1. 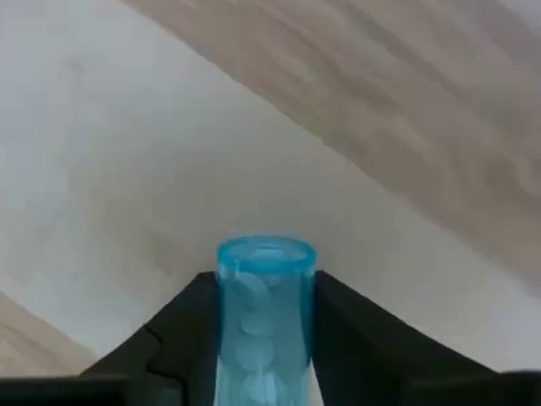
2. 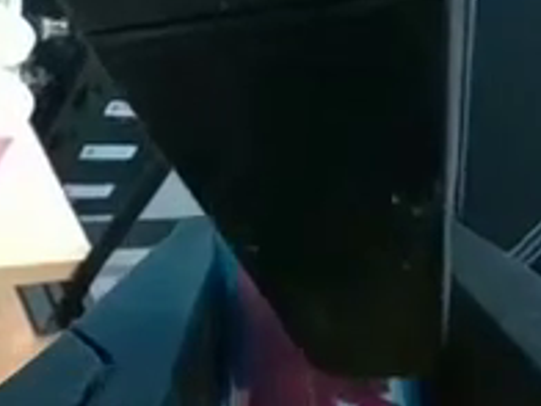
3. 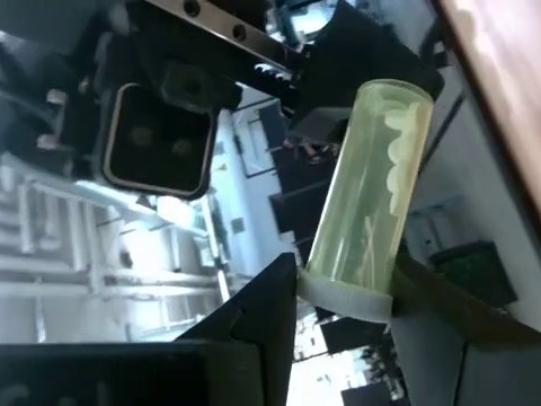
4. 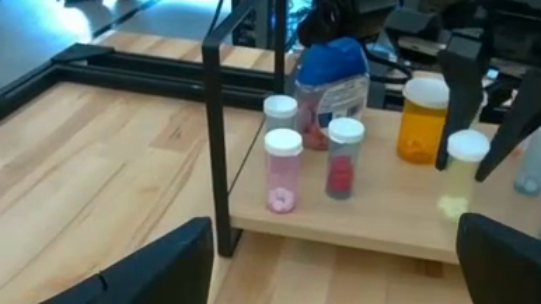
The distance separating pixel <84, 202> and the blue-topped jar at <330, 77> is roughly 24.8 cm.
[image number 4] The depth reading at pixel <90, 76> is 60.6 cm.
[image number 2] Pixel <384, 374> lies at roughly 8.7 cm from the camera.
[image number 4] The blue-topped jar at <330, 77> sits 38.1 cm from the camera.
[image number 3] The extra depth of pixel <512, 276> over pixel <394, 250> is 241.5 cm.
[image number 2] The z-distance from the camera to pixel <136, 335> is 7.4 cm.
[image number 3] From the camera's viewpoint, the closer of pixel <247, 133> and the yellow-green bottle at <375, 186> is the yellow-green bottle at <375, 186>.
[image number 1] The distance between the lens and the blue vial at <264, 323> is 9.5 cm.
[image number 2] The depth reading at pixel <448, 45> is 6.0 cm.
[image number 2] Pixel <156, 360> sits 7.0 cm from the camera.
